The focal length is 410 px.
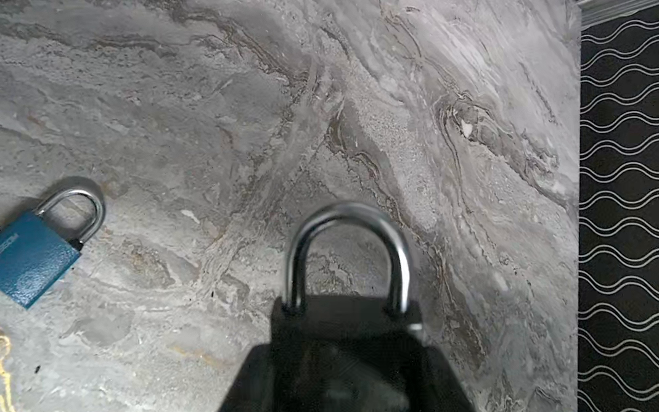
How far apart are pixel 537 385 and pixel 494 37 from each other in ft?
1.382

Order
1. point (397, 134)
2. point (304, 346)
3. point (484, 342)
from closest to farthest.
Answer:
point (304, 346) → point (397, 134) → point (484, 342)

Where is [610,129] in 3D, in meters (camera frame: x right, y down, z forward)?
(0.477, -0.123, 0.667)

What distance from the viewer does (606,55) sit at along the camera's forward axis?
0.692 meters

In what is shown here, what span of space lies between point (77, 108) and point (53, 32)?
0.146ft

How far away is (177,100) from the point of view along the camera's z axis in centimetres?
28.9

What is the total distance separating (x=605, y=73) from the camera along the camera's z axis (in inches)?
27.07

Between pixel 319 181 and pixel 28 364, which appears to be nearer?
pixel 28 364

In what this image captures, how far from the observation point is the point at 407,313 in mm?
91

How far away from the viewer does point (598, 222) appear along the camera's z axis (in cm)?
66.3

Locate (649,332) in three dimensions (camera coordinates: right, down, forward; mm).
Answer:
(447, 160, 588)

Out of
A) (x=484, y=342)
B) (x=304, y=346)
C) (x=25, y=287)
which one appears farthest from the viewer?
(x=484, y=342)

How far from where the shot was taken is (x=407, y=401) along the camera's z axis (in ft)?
0.296

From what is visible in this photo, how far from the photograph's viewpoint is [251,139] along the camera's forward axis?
0.322 metres

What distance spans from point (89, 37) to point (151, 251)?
0.133 metres

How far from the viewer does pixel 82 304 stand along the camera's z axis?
0.866 feet

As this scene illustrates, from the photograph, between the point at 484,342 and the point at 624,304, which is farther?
the point at 624,304

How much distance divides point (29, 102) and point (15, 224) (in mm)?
65

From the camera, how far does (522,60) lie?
55.7cm

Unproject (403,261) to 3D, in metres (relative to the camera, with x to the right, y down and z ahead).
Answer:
(0.015, 0.010, 0.088)

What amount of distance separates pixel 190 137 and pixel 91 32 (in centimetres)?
8.5

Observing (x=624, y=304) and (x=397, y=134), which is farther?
(x=624, y=304)

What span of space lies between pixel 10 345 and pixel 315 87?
0.253m
